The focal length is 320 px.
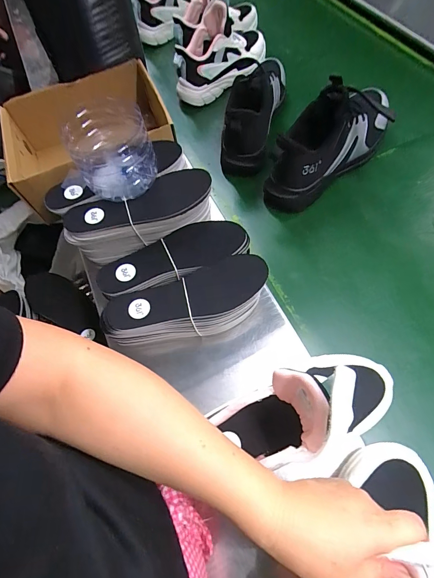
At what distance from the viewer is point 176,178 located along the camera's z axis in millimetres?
464

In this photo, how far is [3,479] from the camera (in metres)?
0.14

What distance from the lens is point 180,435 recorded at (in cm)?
22.8

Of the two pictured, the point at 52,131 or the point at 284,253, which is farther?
the point at 52,131

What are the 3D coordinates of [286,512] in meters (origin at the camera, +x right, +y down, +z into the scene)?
(0.047, 0.151, 0.219)

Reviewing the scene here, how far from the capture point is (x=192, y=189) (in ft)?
1.46

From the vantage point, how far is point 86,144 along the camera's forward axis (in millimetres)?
451

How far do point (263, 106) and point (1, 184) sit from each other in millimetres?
1433

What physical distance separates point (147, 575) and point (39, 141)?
67.8cm

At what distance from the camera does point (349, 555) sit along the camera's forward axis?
20.8cm

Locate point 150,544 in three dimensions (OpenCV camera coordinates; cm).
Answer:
(-4.5, 17.1, 21.7)

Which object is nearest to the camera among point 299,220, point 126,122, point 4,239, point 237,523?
point 237,523

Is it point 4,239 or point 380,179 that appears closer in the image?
point 380,179

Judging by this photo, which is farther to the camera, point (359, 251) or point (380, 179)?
point (380, 179)

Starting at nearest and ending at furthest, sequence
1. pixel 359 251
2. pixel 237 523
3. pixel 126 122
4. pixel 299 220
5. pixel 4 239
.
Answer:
1. pixel 237 523
2. pixel 126 122
3. pixel 359 251
4. pixel 299 220
5. pixel 4 239

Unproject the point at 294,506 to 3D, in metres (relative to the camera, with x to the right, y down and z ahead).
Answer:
(0.053, 0.150, 0.223)

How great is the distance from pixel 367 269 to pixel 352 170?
19.6 cm

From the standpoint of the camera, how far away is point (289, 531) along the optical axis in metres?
0.21

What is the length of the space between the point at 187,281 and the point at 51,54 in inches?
27.10

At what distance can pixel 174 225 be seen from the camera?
45.3 cm

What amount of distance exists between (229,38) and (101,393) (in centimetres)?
70.1

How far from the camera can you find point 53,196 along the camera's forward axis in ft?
1.55

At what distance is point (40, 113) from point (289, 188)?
1.490 feet
